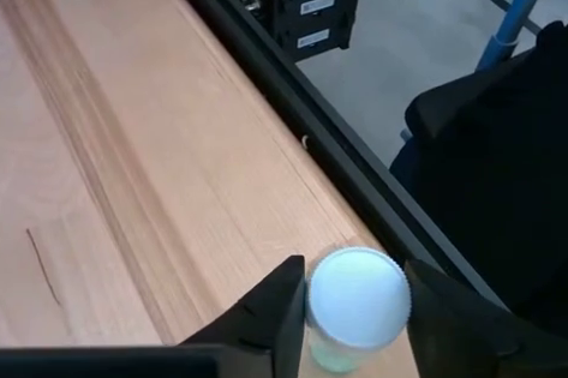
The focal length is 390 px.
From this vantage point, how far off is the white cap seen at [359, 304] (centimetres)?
9.5 cm

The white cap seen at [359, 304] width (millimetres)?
25 mm

